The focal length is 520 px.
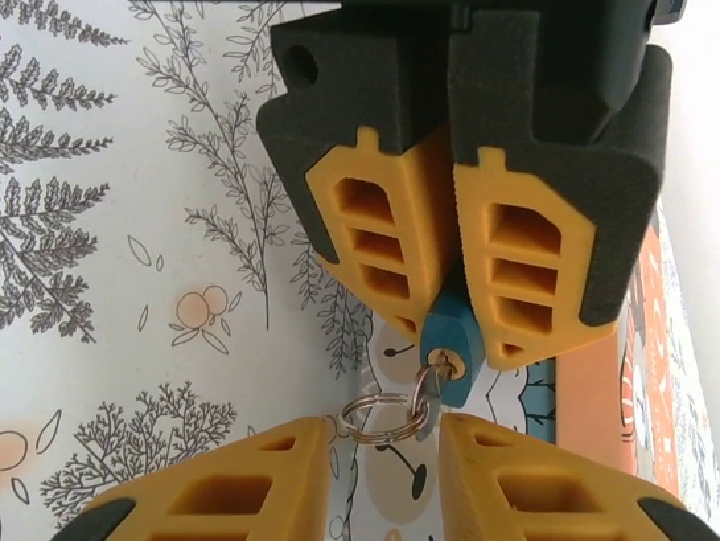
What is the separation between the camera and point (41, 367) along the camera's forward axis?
12.4 centimetres

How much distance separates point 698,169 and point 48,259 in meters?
0.562

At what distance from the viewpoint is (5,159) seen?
125 mm

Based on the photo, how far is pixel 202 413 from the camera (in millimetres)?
149

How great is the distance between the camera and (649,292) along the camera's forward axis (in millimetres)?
187

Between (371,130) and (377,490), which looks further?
(377,490)

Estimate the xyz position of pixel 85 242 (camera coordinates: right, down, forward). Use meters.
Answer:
(-0.070, -0.007, 0.134)

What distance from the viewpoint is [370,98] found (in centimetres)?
7.0

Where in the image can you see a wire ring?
(383, 439)

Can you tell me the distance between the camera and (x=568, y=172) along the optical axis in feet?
0.204

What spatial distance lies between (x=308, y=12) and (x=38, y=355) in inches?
5.96

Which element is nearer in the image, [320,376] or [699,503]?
[320,376]

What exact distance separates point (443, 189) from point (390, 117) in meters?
0.022

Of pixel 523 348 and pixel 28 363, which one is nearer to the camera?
pixel 523 348

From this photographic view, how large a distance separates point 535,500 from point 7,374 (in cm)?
11.4

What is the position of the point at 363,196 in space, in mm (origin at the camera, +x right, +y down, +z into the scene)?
(1, -13, 91)

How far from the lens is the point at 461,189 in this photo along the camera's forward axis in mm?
73

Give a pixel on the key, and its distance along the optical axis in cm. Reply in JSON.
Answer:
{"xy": [428, 372], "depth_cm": 10.8}

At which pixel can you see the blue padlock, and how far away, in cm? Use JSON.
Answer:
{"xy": [448, 330], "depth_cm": 10.1}

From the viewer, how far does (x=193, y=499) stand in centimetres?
7.1
